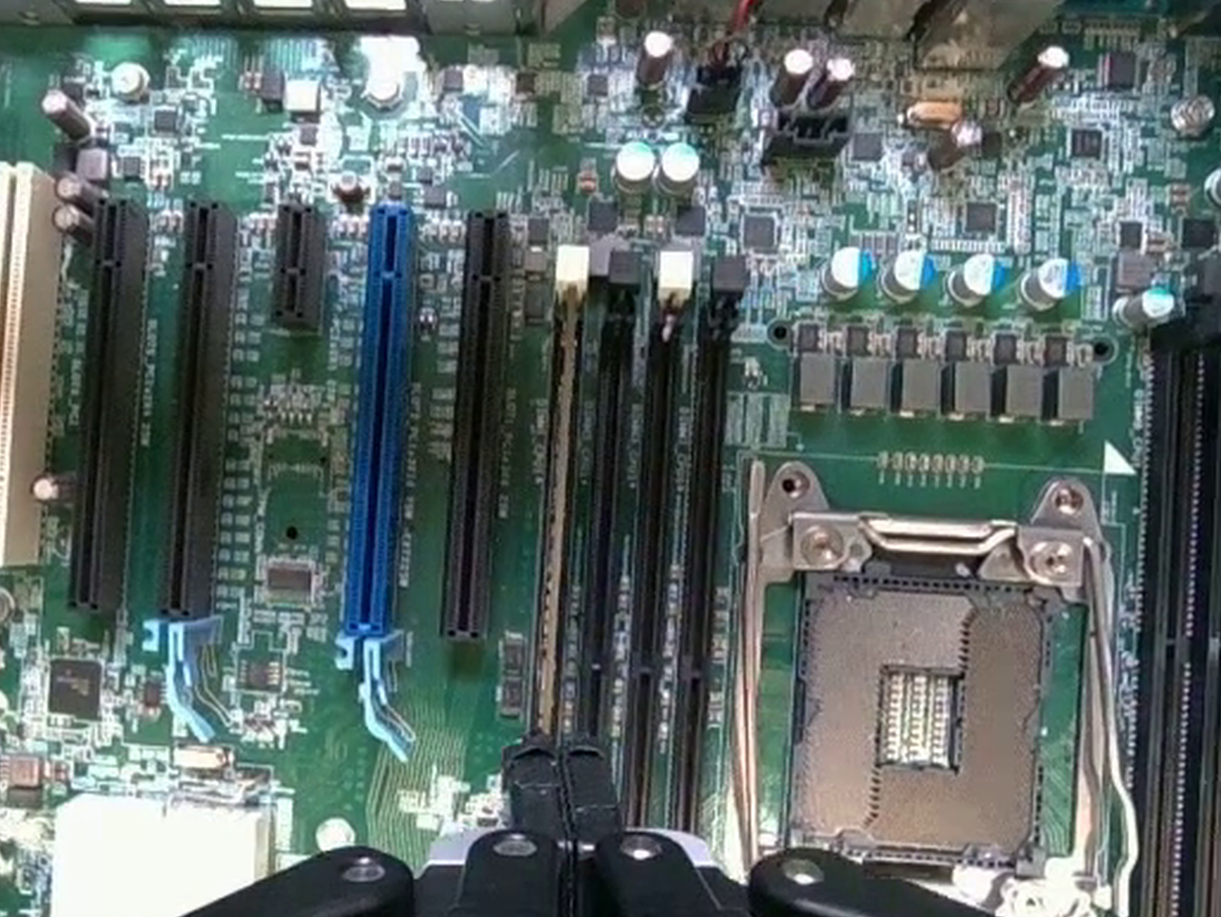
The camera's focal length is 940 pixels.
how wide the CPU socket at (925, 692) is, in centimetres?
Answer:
4.9cm
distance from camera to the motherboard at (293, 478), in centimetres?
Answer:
20.5cm
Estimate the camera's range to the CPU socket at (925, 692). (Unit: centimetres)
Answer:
19.2cm
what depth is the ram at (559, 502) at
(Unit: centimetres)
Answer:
19.9cm
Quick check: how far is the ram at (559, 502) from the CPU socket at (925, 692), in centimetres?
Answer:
8.5cm
